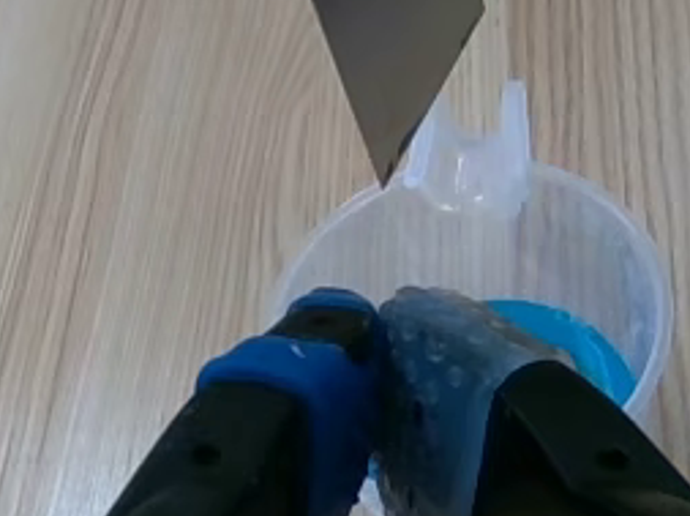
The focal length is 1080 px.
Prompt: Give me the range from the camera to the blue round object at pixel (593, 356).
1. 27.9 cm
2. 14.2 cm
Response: 1

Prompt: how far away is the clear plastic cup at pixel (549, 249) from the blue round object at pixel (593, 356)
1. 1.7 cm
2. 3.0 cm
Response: 2

